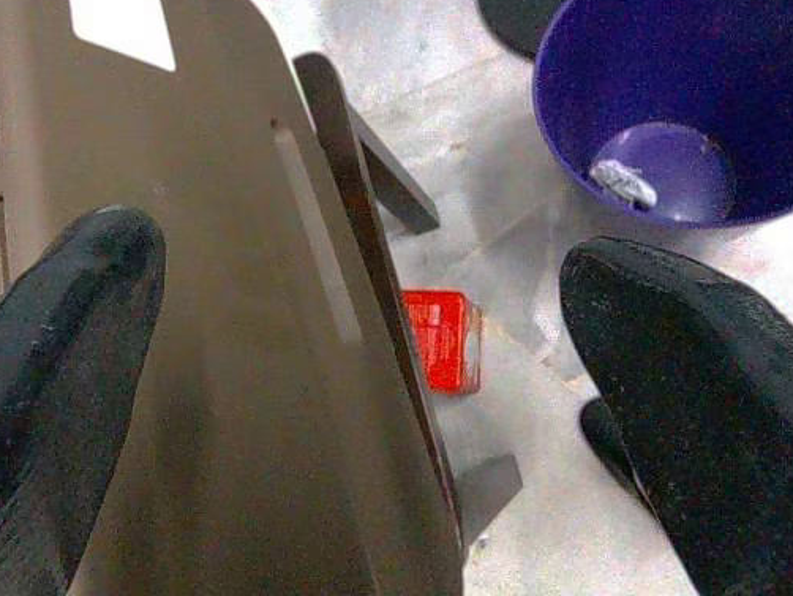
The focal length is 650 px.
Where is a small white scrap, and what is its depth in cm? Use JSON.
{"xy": [624, 181], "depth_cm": 75.6}
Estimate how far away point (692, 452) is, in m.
0.073
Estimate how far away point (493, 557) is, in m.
0.761
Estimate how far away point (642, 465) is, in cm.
8.4
